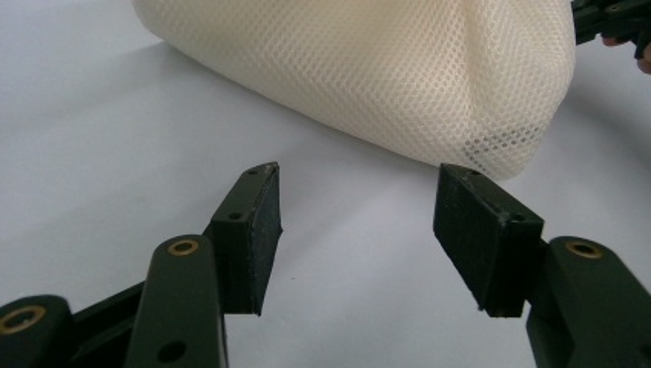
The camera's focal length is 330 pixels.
<question>is the camera less than 36 cm away from the bag at pixel (x=369, y=69)
Answer in JSON.</question>
<answer>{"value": true}</answer>
<question>Tell me how far into the scene point (x=71, y=31) sits, measured from the camera. [cm] Answer in JSON.</question>
<answer>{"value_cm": 18.2}</answer>
<question>Distance of point (x=409, y=321) from camera < 40 cm? Answer in JSON.</question>
<answer>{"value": true}</answer>
